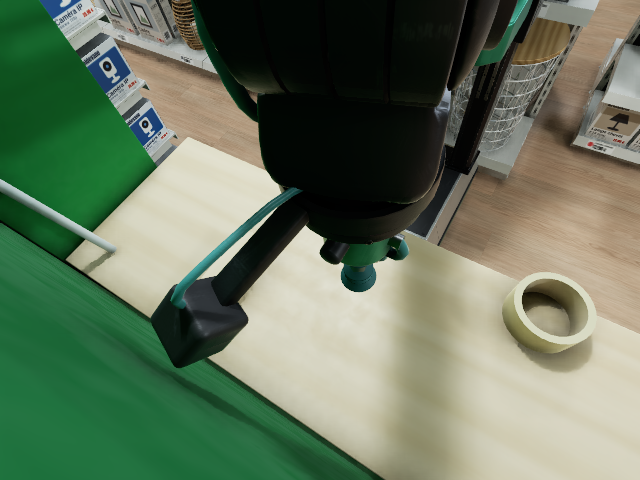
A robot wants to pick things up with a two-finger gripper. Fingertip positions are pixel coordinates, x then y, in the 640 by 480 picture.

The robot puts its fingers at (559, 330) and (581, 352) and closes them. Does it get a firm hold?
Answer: Yes

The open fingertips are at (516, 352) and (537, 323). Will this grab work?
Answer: Yes

